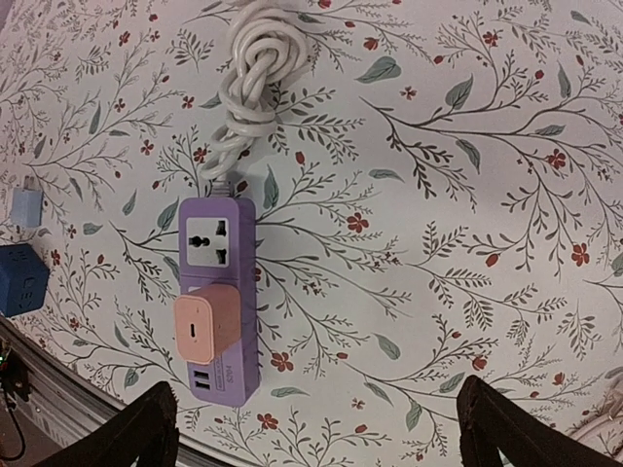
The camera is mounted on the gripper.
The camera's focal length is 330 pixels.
Operator: please estimate depth for the pink plug at [204, 329]
Robot: 17.9cm
Operator: Sideways distance, fingertips to the pink plug at [204, 329]?
Robot: left: 6.3cm
